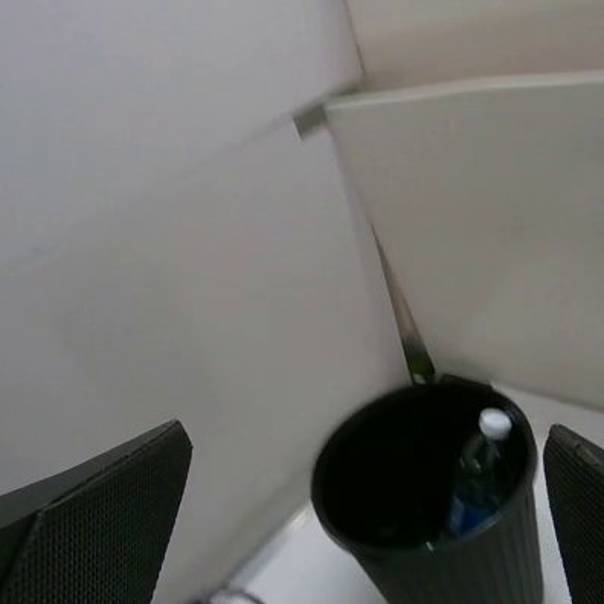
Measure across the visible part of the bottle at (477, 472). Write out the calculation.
Actual span: about 5.6 cm
Opposite edges: (456, 469), (507, 478)
Span in pixels = sqrt((507 - 456)^2 + (478 - 469)^2) = 52 px
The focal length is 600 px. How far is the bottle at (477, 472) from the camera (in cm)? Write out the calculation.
Distance from the camera = focal length * actual span / span in pixels = 600 * 5.6 / 52 = 64.6 cm
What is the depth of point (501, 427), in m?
0.624
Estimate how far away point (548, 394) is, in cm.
98.5
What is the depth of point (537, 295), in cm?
84.3
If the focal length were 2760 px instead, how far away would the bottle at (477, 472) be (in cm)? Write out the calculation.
Distance from the camera = focal length * actual span / span in pixels = 2760 * 5.6 / 52 = 297.2 cm
